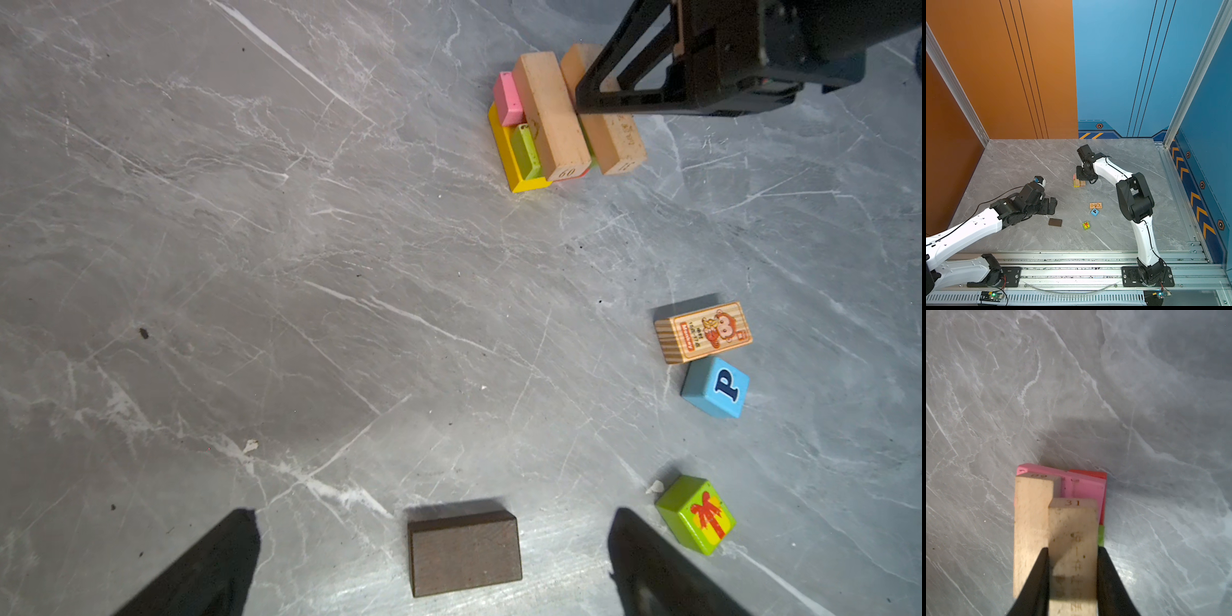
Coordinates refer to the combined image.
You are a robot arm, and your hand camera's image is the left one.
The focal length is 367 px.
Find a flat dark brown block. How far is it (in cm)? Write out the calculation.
Location: (464, 551)
Endpoints: (411, 559), (518, 546)
Size in pixels = √((518 - 411)² + (559 - 546)²) = 108 px
Real size ≈ 5.9 cm
Depth = focal length · real size / size in pixels = 367 · 5.9 / 108 = 20.0 cm
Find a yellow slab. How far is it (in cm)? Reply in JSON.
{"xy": [507, 164], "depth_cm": 25.8}
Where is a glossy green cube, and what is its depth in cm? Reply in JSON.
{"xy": [695, 514], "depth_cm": 21.6}
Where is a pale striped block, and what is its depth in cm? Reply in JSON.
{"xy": [704, 331], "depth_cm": 24.8}
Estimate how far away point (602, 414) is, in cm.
23.9
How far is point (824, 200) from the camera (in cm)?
31.3
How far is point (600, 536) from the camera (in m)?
0.224
